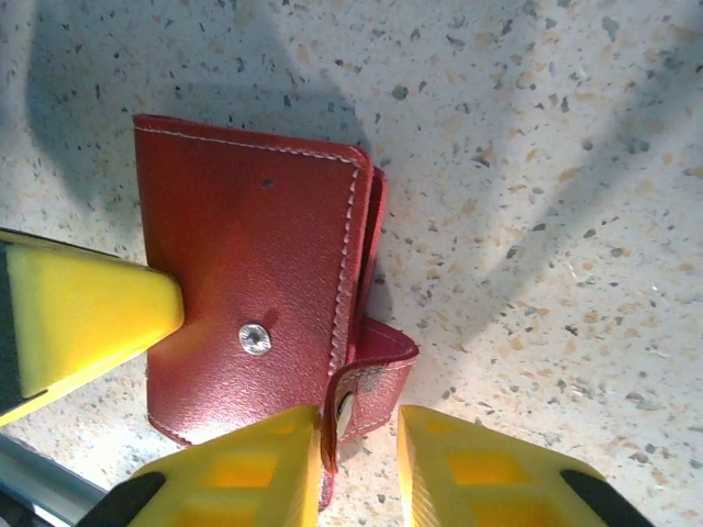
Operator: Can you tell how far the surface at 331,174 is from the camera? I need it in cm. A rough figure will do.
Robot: That's 9 cm.
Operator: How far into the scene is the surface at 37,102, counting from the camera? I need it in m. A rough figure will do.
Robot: 0.15 m, roughly.
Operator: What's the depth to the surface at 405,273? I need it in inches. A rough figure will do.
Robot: The camera is 4 in from the surface at 405,273.
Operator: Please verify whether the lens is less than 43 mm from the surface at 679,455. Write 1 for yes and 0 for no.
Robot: 0
